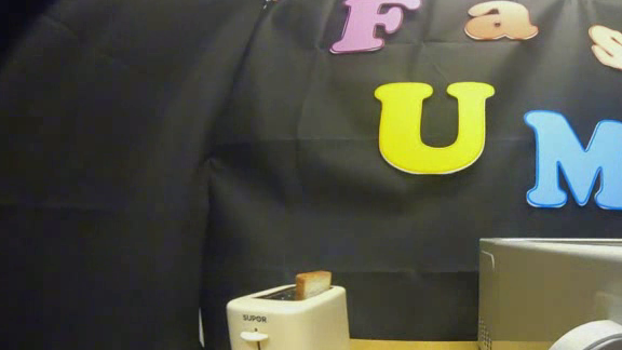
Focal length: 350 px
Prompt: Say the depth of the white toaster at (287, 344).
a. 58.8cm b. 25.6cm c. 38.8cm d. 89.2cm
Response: c

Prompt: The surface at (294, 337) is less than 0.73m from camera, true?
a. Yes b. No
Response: a

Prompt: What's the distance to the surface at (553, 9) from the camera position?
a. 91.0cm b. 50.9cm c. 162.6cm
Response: a

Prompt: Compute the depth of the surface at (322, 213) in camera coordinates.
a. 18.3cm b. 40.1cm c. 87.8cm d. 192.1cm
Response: c

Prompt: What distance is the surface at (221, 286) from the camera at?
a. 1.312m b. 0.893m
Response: b

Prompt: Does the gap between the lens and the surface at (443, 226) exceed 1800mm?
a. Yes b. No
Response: b

